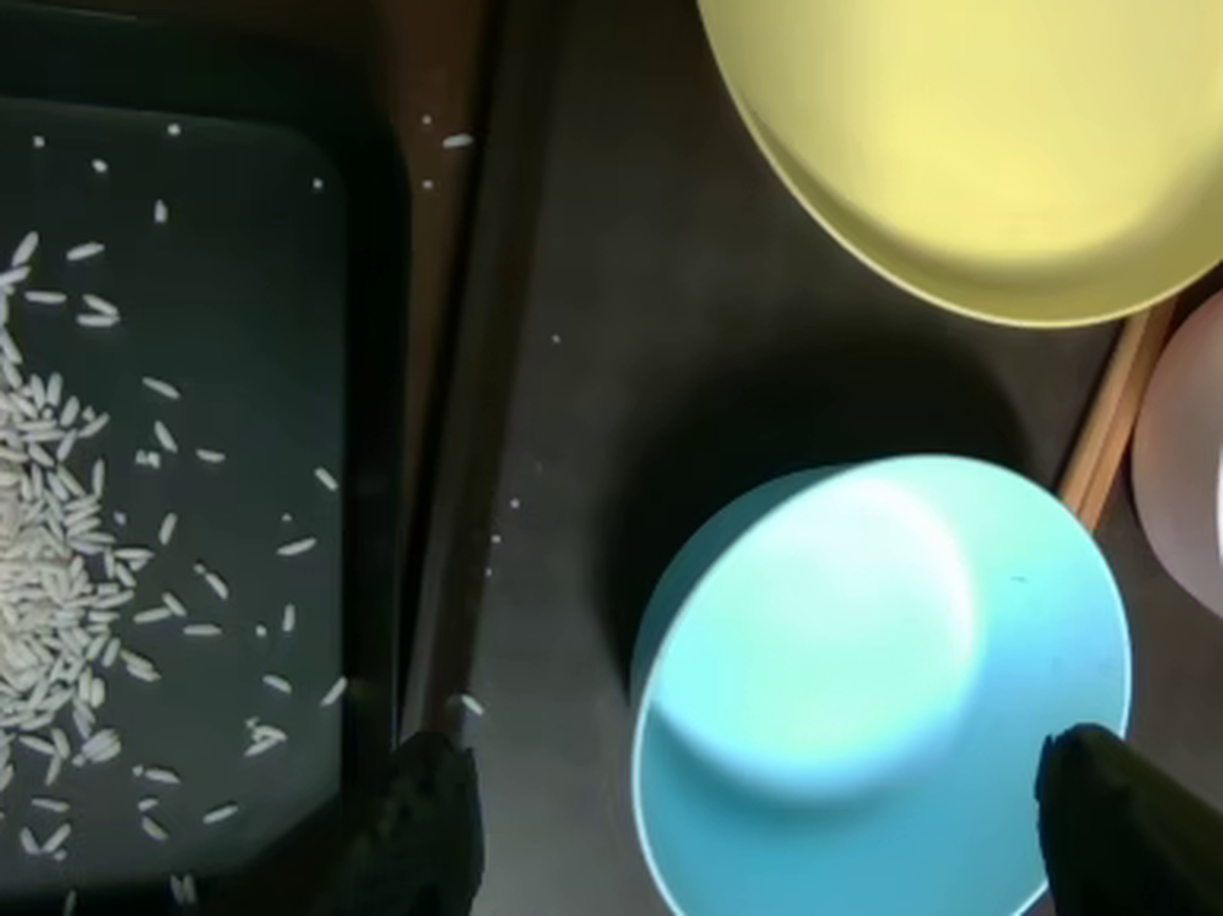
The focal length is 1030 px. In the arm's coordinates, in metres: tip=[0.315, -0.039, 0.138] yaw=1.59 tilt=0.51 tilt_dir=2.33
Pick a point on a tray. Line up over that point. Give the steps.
Tray: at (255, 286)
Going straight down, the gripper lands at: (503, 494)
Error right in the image ≈ -0.048 m
Error up in the image ≈ 0.045 m
Image right, in the arm's axes = (cos(yaw), sin(yaw)) = (cos(1.59), sin(1.59)) = (-0.019, 1.000)
Image up, in the arm's axes = (-sin(yaw), cos(yaw)) = (-1.000, -0.019)
Move = error right × image right + error up × image up = -0.048 × (-0.019, 1.000) + 0.045 × (-1.000, -0.019) = (-0.044, -0.049) m
Goal = tip + move = (0.315, -0.039) + (-0.044, -0.049) = (0.271, -0.088) m
Distance to move = √((-0.044)² + (-0.049)²) = 0.066 m
Already lined up (within 0.02 m)? 0.066 ≥ 0.02, so no
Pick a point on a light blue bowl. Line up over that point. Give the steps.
Light blue bowl: at (882, 635)
Going straight down, the gripper lands at: (503, 494)
Error right in the image ≈ 0.095 m
Error up in the image ≈ -0.044 m
Image right, in the arm's axes = (cos(yaw), sin(yaw)) = (cos(1.59), sin(1.59)) = (-0.019, 1.000)
Image up, in the arm's axes = (-sin(yaw), cos(yaw)) = (-1.000, -0.019)
Move = error right × image right + error up × image up = 0.095 × (-0.019, 1.000) + (-0.044) × (-1.000, -0.019) = (0.042, 0.096) m
Goal = tip + move = (0.315, -0.039) + (0.042, 0.096) = (0.357, 0.057) m
Distance to move = √(0.042² + 0.096²) = 0.105 m
Already lined up (within 0.02 m)? 0.105 ≥ 0.02, so no
